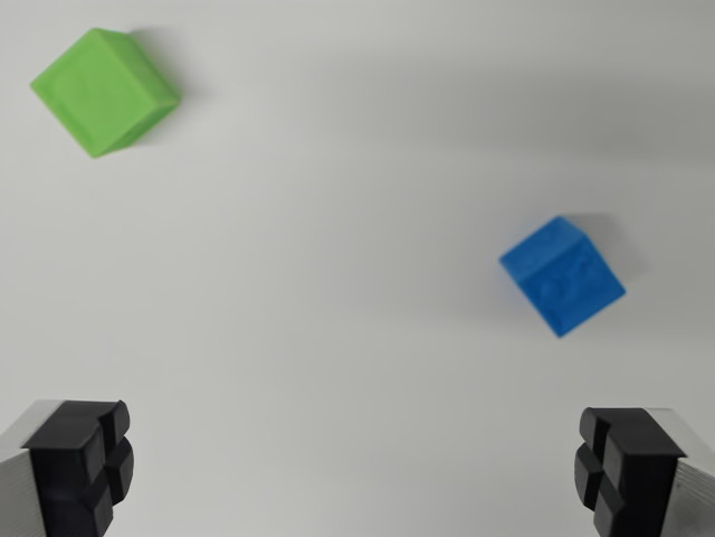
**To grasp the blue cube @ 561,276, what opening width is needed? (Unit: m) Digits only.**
0.054

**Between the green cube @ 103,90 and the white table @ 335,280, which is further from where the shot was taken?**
white table

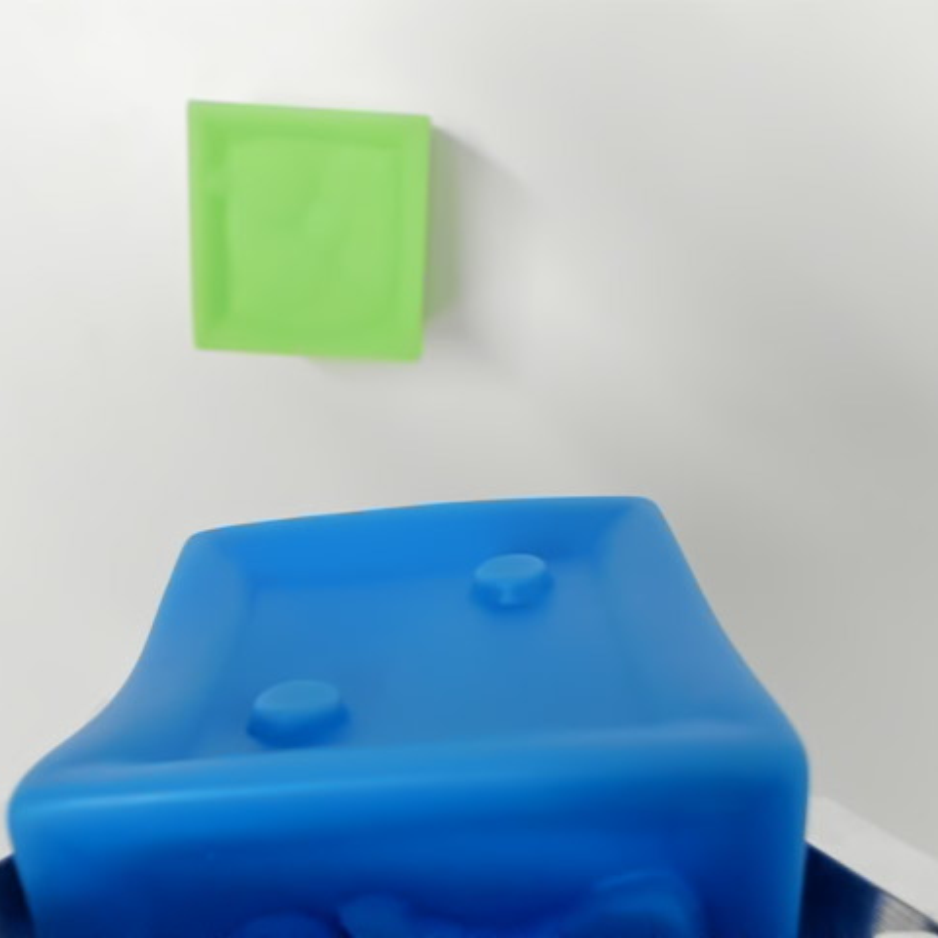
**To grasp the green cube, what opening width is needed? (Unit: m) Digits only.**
0.054

